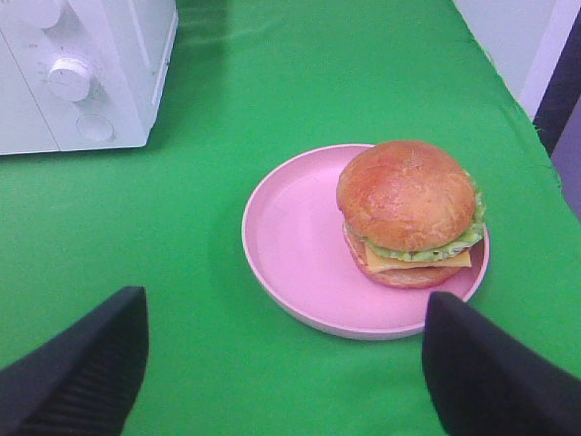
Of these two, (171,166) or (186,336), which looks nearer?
(186,336)

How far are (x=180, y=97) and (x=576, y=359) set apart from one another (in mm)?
483

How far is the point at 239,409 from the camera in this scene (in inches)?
13.89

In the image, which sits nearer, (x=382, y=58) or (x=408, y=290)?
(x=408, y=290)

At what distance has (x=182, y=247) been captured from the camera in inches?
17.62

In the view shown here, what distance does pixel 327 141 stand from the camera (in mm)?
535

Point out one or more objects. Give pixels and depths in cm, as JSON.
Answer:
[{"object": "pink plate", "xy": [290, 234], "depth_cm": 44.9}]

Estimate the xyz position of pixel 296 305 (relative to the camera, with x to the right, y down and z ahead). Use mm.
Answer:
(5, 70, 400)

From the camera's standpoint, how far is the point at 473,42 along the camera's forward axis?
65.5cm

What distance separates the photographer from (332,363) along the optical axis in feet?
1.217

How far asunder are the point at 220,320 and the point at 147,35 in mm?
332

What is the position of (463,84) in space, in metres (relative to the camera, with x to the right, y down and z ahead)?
(0.210, -0.161, 0.594)

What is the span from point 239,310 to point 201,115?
0.268 meters

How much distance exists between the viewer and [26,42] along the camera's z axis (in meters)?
0.431

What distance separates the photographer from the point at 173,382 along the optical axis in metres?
0.368

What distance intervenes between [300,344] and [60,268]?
223 millimetres

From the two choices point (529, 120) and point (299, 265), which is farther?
point (529, 120)

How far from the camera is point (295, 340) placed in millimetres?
383
